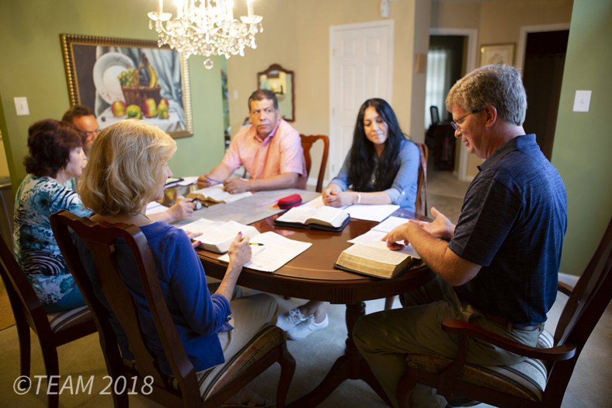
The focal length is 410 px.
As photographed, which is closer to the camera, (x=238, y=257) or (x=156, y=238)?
(x=156, y=238)

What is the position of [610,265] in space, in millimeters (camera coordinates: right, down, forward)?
(815, 165, 1103)

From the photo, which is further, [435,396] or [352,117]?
[352,117]

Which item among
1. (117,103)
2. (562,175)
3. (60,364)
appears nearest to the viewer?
(60,364)

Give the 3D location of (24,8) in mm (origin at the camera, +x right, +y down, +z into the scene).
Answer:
(-1946, -1354, 2844)

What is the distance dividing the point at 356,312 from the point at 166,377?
2.73 ft

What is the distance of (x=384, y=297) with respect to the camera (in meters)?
1.30

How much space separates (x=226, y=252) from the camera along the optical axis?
1.49 metres

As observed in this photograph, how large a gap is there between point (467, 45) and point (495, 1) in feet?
1.94

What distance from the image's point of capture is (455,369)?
1.26 meters

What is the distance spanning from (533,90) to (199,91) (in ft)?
17.3

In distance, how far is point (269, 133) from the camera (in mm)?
2656

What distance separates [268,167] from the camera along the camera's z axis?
269 cm

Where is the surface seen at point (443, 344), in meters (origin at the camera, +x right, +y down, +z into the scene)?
(0.44, 0.45, 1.31)

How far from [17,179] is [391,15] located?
156 inches

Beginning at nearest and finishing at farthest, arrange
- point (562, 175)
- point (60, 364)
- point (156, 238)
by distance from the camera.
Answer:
point (156, 238) → point (60, 364) → point (562, 175)

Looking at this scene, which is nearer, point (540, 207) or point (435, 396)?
point (540, 207)

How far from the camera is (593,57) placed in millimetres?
2318

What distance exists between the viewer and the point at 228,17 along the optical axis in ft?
7.65

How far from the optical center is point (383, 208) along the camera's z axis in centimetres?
200

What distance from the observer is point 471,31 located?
17.8ft

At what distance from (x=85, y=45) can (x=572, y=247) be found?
3.81 metres

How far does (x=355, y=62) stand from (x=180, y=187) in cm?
320
